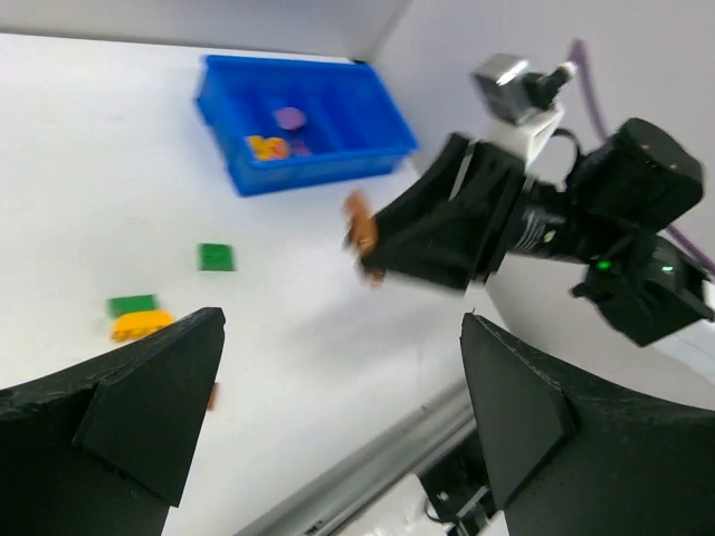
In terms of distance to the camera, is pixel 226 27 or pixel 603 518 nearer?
pixel 603 518

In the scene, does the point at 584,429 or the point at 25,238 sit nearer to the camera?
the point at 584,429

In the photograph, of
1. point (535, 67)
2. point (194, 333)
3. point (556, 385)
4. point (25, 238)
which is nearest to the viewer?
point (556, 385)

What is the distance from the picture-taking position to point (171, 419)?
110mm

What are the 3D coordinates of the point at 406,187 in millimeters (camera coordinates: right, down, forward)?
(96, -167, 864)

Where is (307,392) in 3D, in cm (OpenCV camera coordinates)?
(-6.5, 15.8, 57.6)

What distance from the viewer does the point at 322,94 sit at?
0.827 m

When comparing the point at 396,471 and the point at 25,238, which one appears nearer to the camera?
the point at 25,238

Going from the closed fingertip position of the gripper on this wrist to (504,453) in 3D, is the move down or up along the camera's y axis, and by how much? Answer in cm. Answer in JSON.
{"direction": "down", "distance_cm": 2.7}

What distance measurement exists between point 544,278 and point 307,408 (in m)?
0.499

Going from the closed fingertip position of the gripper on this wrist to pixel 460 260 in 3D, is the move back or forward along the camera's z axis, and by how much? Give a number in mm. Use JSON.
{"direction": "forward", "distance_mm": 173}

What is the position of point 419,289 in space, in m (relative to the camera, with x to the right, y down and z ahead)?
(0.107, 0.031, 0.761)

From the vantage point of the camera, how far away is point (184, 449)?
0.120 meters

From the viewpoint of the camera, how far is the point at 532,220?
325mm

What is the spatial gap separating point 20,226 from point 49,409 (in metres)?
0.537

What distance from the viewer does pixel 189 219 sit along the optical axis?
59.6cm

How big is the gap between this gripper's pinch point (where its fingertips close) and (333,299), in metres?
0.513

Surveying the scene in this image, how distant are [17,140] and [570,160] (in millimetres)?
778

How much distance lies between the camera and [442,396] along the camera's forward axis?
69.1 centimetres

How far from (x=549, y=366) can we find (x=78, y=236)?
1.844 ft

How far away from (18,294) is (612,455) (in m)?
0.558

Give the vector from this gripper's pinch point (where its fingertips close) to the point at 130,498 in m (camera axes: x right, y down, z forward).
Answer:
(-0.042, 0.031, -0.058)

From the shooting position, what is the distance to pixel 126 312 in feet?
1.559

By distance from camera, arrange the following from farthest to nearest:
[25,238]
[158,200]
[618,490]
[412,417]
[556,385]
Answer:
[412,417] → [158,200] → [25,238] → [556,385] → [618,490]

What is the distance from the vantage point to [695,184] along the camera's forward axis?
0.939 feet

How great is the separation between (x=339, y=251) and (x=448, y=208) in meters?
0.411

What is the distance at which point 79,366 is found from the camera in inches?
3.67
